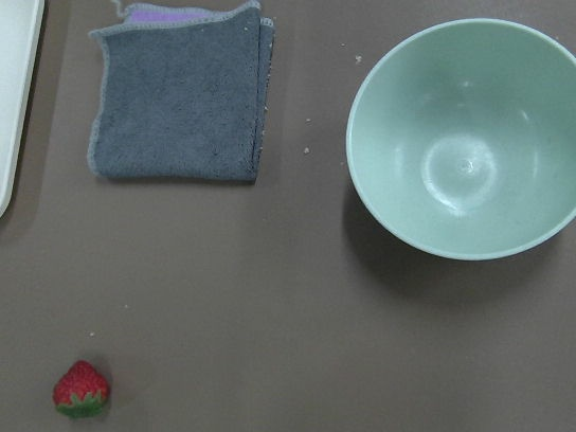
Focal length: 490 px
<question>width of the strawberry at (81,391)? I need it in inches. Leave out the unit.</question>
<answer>1.3</answer>
